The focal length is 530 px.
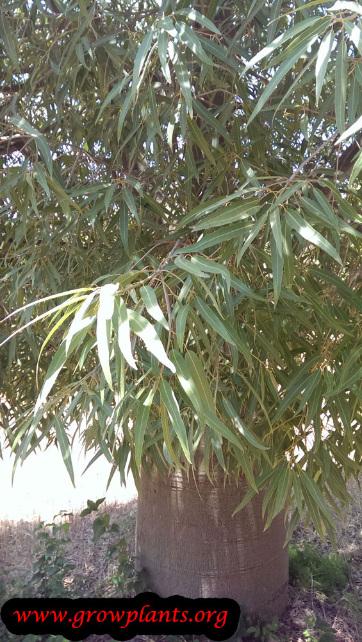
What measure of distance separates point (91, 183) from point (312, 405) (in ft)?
2.83

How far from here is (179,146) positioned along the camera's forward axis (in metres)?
1.57

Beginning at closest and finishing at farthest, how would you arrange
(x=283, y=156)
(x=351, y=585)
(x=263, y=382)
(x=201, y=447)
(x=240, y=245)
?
(x=240, y=245), (x=263, y=382), (x=283, y=156), (x=201, y=447), (x=351, y=585)

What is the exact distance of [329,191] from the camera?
58.3 inches

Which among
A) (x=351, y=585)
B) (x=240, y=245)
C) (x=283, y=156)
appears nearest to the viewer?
(x=240, y=245)

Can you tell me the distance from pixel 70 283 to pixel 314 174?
82 centimetres

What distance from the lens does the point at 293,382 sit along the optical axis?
116 cm

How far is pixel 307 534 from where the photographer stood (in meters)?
3.05

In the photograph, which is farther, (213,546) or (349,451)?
(213,546)

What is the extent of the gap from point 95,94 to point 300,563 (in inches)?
91.6

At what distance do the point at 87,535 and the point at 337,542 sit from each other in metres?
1.46

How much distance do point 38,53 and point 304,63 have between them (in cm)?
79

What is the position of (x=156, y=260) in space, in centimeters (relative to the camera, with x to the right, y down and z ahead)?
(-6, -14, 120)

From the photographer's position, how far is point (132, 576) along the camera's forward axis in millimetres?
2297

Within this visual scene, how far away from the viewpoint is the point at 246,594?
2.10 m

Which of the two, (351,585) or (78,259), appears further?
(351,585)

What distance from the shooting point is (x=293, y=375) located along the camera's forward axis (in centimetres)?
121

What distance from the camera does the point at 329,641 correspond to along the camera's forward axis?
2.04m

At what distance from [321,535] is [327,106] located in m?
1.02

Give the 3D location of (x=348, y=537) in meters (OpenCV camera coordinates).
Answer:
(0.96, 1.23, 3.01)

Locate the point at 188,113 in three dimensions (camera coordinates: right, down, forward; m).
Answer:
(0.02, -0.48, 1.23)

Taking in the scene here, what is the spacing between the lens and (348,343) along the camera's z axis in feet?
3.85

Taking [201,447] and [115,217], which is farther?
[201,447]
